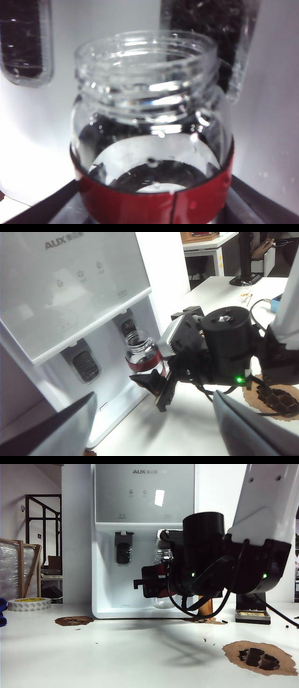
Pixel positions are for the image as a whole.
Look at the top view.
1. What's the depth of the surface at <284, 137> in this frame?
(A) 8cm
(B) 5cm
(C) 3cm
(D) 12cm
(D)
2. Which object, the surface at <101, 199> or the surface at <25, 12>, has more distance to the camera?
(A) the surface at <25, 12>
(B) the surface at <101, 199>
(A)
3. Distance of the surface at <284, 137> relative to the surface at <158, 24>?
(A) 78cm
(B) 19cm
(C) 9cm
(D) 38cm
(C)
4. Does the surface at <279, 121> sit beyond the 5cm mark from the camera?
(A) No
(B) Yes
(B)
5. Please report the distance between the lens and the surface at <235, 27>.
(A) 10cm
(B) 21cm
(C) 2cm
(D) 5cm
(A)
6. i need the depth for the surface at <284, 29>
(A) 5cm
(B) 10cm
(B)
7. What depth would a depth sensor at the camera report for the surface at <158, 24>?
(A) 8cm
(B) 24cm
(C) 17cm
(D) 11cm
(D)
